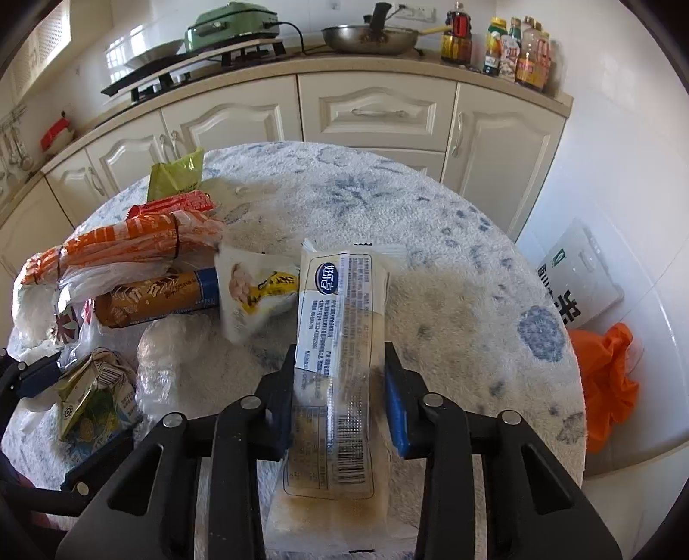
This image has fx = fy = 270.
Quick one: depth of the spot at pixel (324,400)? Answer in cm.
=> 9.2 centimeters, roughly.
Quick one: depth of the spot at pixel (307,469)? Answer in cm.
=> 7.8 centimeters, roughly.
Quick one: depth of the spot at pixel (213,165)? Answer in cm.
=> 26.9 centimeters, roughly.
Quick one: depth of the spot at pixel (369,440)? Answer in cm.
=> 8.5 centimeters, roughly.
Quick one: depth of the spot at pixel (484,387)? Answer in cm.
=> 11.1 centimeters, roughly.
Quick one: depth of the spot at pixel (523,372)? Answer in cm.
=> 11.2 centimeters, roughly.
